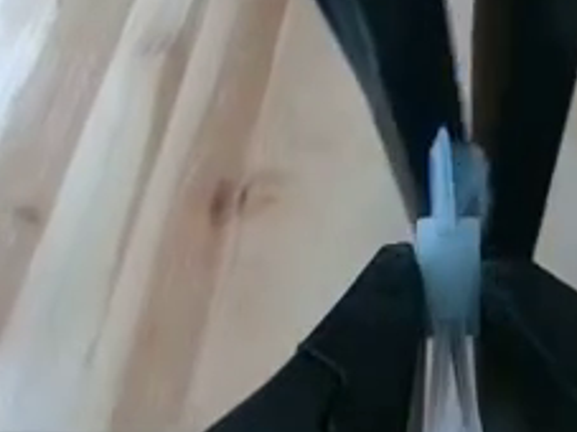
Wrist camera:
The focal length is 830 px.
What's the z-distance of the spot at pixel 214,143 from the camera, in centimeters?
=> 36.5 cm.
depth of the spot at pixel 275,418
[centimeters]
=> 6.4 cm.
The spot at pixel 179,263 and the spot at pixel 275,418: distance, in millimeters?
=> 278 mm.
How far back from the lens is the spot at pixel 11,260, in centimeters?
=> 36.6 cm.
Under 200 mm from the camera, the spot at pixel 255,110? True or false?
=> False.
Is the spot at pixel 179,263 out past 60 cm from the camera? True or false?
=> False.
